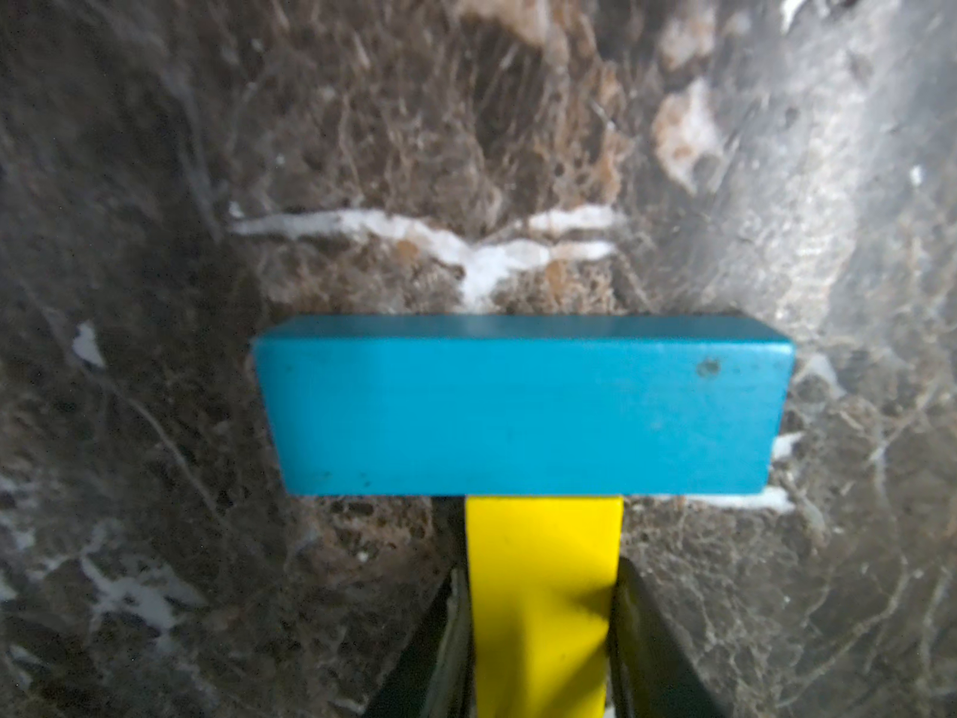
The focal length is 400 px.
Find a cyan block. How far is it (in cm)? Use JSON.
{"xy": [410, 405], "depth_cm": 6.9}
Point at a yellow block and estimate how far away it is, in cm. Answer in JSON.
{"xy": [541, 544], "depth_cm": 8.0}
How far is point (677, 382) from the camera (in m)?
0.068
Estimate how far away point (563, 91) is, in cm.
6.7
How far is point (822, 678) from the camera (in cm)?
11.3
